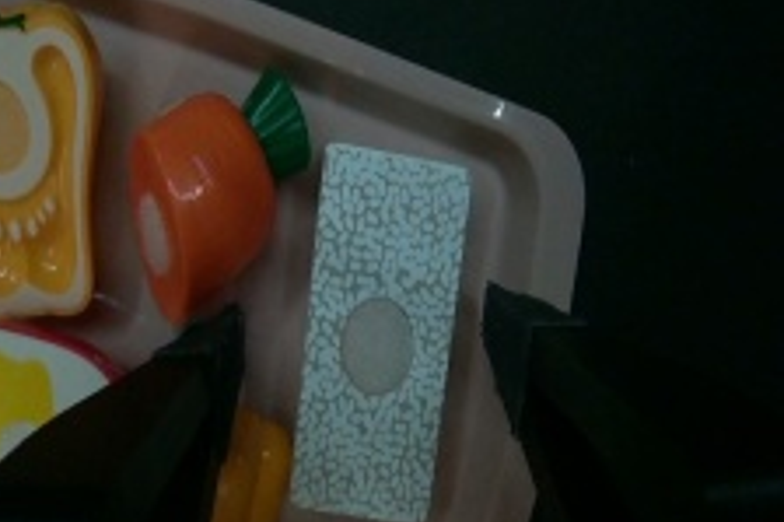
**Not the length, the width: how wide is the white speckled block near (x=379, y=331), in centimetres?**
I'd say 3.7 centimetres.

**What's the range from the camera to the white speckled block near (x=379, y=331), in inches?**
The camera is 5.7 inches from the white speckled block near (x=379, y=331).

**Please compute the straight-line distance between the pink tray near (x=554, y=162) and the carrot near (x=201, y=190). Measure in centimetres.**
9.5 centimetres

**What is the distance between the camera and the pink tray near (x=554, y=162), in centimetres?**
Close to 15.2 centimetres.

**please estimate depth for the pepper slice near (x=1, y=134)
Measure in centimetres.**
It's about 13.6 centimetres away.

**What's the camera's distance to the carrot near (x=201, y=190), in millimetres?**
The camera is 130 millimetres from the carrot near (x=201, y=190).

